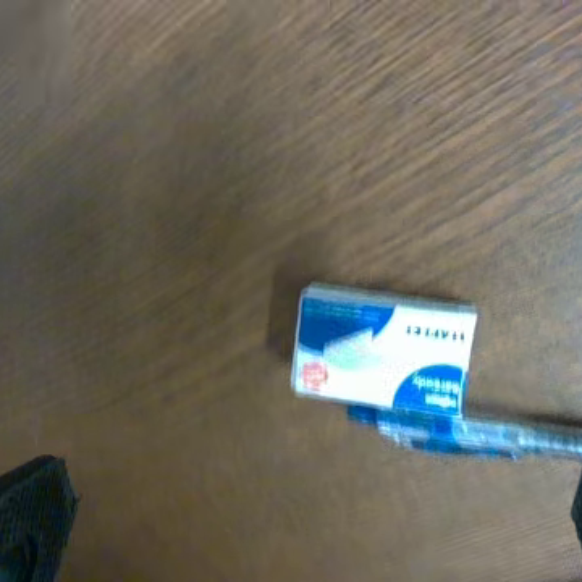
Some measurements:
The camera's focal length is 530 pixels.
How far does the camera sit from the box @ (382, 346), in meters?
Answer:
0.154 m.
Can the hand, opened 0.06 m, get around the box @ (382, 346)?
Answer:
Yes.
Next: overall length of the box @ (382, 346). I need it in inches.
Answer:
2.0 in.
